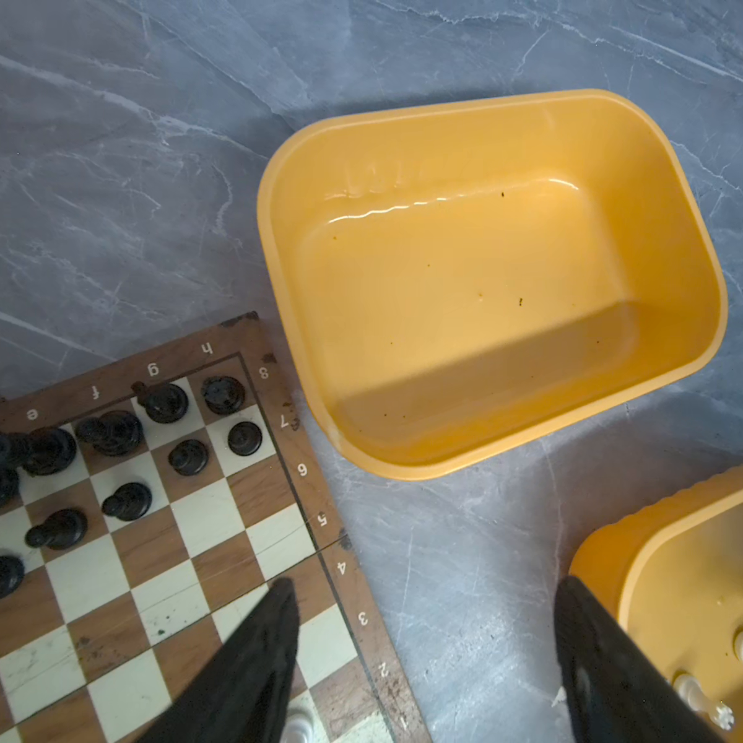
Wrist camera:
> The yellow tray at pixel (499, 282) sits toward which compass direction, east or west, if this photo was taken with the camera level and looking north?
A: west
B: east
B
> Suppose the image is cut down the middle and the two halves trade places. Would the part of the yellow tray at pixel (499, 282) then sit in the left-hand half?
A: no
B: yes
B
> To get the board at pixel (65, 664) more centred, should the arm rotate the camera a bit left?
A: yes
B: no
A
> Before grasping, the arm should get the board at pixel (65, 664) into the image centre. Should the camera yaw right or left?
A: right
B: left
B
